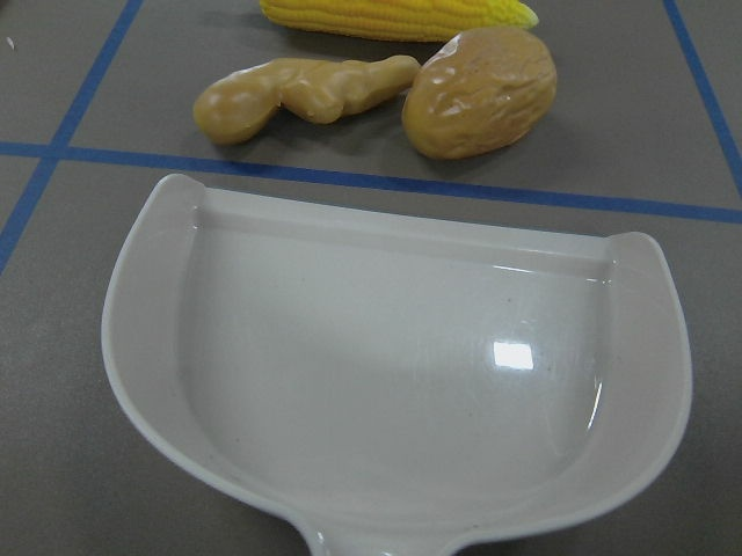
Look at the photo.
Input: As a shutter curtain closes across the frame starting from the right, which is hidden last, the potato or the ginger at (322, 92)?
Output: the ginger
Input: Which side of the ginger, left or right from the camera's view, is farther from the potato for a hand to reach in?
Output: left
